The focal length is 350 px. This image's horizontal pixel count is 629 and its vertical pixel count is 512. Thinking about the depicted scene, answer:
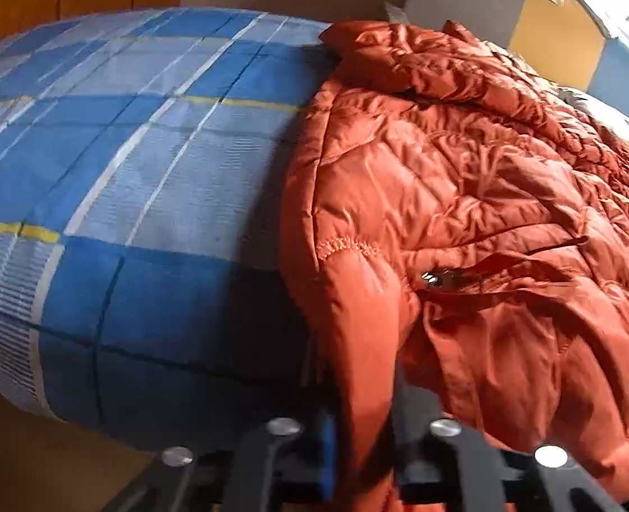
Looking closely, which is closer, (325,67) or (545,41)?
(325,67)

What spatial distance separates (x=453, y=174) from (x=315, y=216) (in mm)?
114

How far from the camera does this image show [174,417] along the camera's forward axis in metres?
0.114

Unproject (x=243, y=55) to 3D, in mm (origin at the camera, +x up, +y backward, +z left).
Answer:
(213, -319, 81)

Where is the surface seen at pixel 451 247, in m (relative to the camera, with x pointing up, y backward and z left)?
(0.005, -0.169, -0.071)

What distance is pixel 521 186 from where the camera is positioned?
0.203m

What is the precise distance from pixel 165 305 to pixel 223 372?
1.48 inches

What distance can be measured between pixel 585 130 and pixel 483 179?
28.5 cm

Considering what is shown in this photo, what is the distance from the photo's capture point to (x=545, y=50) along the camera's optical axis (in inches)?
33.71

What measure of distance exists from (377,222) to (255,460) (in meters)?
0.111

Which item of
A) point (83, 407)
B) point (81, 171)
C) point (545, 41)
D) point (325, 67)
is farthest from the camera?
point (545, 41)

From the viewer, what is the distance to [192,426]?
0.375 ft

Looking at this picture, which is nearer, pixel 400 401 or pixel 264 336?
pixel 400 401

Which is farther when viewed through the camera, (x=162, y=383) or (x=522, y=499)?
(x=162, y=383)

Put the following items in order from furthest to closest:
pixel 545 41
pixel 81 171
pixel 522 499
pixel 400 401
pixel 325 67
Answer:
pixel 545 41, pixel 325 67, pixel 81 171, pixel 400 401, pixel 522 499

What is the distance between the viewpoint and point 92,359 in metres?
0.115

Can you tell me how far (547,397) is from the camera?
0.110 m

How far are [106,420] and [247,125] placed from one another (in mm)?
197

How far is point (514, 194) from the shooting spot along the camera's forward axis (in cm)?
19.8

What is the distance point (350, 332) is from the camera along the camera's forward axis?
9.4cm

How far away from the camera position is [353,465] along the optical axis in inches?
3.18

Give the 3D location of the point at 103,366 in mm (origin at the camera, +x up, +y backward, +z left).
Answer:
(-42, -115, 86)

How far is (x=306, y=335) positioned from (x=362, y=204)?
2.39 inches
